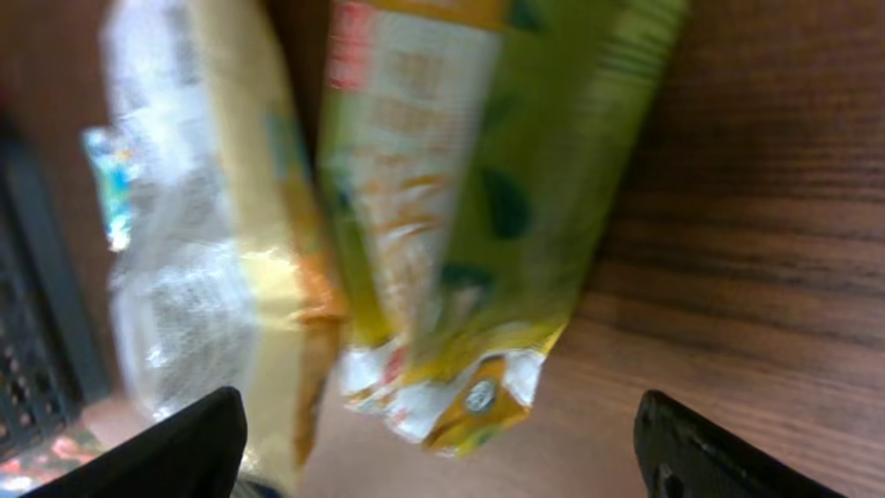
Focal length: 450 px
1. How much further along its pointing direction must the tool tip go to reach the level of the packet at (228,305) in cm? Tell me briefly.
Around 7.7 centimeters forward.
2. Can you confirm the packet at (228,305) lies to the right of the end effector? Write 1 for yes and 0 for no.
0
